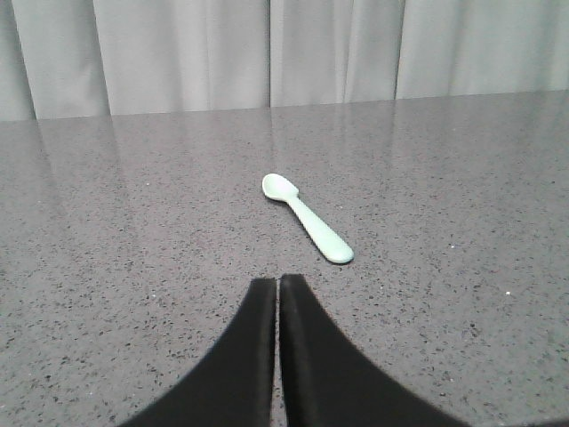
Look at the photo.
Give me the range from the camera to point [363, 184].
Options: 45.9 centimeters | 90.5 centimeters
45.9 centimeters
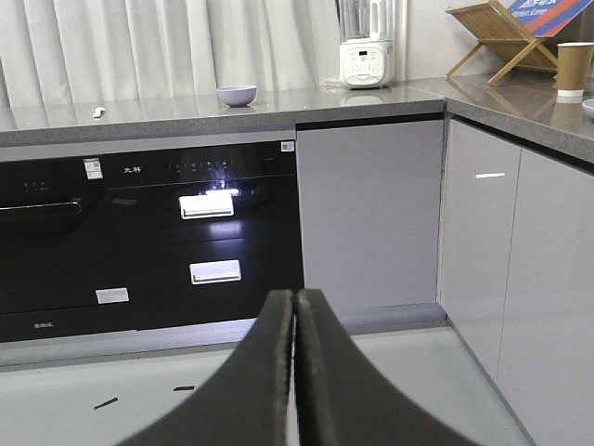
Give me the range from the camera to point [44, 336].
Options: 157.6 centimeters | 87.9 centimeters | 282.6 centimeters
157.6 centimeters
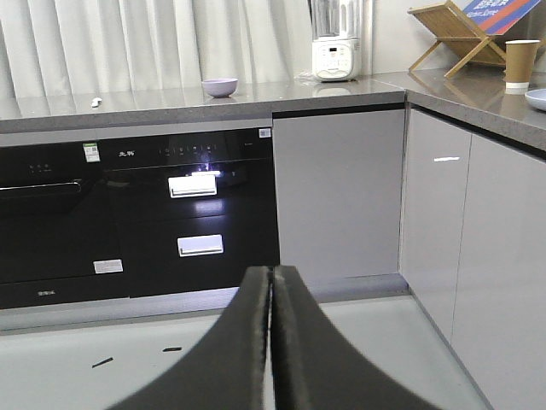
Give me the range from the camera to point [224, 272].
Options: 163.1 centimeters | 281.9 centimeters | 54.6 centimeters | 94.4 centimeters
163.1 centimeters
